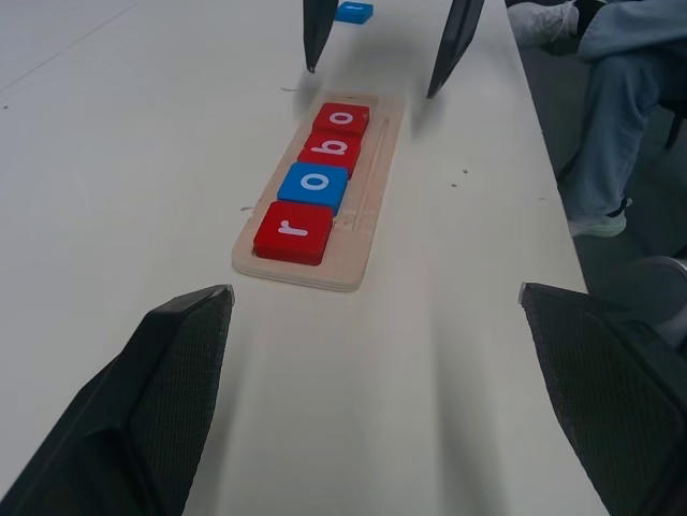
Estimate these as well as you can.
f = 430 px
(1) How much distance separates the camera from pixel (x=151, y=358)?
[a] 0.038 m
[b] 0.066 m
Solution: b
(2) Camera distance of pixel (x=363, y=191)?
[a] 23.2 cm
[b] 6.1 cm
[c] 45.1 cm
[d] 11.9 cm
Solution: a
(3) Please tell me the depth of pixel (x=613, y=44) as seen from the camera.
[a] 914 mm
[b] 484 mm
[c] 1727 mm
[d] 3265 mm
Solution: a
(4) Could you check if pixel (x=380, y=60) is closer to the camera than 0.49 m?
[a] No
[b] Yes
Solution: b
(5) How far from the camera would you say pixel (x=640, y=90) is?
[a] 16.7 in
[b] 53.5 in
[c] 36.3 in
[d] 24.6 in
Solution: c
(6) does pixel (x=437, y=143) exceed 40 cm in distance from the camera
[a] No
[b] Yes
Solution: a
